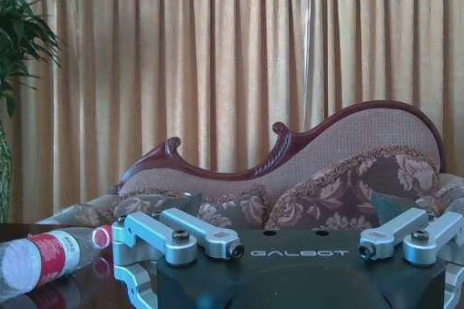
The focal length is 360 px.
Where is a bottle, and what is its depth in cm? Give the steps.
Location: (16, 265)
Opposite edges: (33, 235), (50, 280)
Size in the image = √((50 - 33)² + (280 - 235)²) = 48 px
Physical size ≈ 5.8 cm
Depth = focal length · physical size / size in the image = 360 · 5.8 / 48 = 43.5 cm
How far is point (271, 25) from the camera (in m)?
2.360
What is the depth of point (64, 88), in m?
2.503
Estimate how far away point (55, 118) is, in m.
2.470
